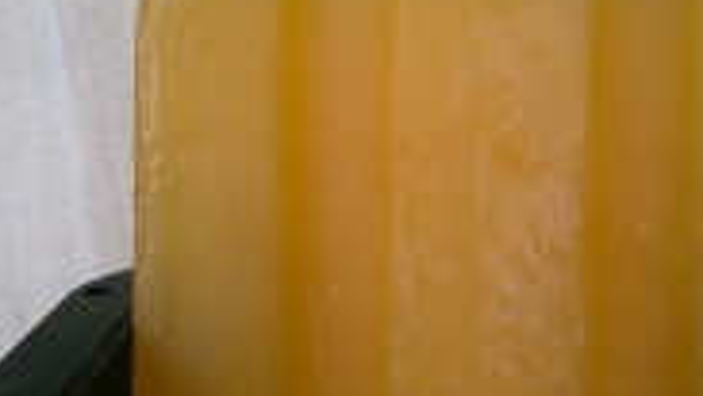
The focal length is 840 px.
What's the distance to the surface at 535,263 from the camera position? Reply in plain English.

7.6 centimeters or so.

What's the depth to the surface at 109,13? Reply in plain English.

Roughly 17.6 centimeters.

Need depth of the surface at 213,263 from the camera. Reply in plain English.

It's roughly 7.8 centimeters from the lens.

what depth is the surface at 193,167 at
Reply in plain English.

Estimated at 7.9 centimeters.

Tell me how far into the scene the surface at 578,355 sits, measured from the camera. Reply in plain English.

Estimated at 7.6 centimeters.

